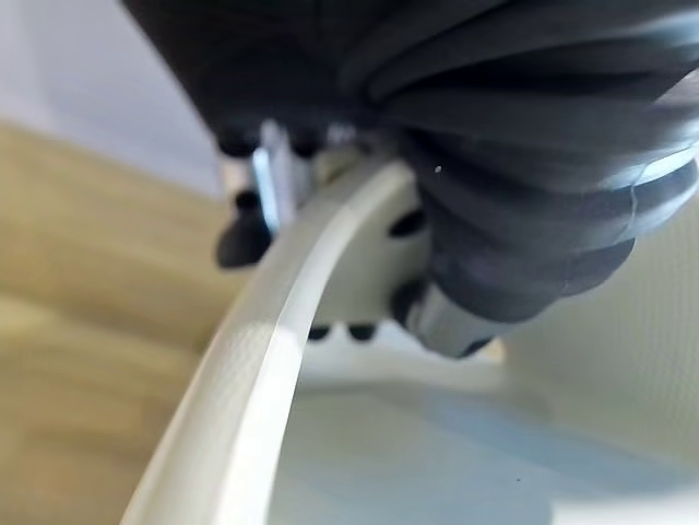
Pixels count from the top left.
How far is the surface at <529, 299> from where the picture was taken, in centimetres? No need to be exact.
8 centimetres.

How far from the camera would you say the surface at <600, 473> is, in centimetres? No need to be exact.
Roughly 17 centimetres from the viewpoint.

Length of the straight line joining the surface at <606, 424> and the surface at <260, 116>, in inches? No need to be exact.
approx 8 inches

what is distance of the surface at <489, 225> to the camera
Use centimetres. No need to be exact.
Roughly 7 centimetres from the viewpoint.

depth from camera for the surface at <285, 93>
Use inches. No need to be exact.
Roughly 3 inches.

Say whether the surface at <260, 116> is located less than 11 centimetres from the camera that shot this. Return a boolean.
true

